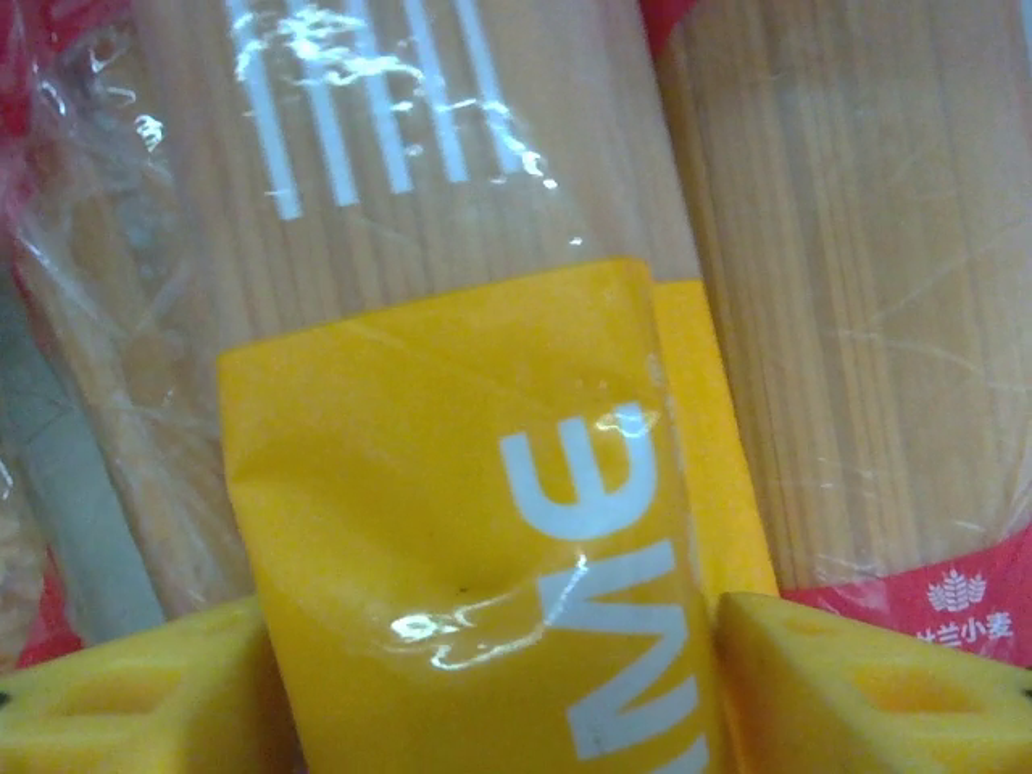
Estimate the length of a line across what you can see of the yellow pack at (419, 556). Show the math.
True size ≈ 4.7 cm
Opposite edges: (257, 584), (688, 512)
Size in the image = sqrt((688 - 257)^2 + (584 - 512)^2) = 437 px
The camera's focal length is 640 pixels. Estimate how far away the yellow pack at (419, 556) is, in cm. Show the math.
Distance = focal length * true size / size in the image = 640 * 4.7 / 437 = 6.9 cm
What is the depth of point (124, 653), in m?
0.071
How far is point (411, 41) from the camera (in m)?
0.066
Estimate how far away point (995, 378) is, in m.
0.110
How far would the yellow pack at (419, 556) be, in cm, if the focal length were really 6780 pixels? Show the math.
Distance = focal length * true size / size in the image = 6780 * 4.7 / 437 = 72.9 cm
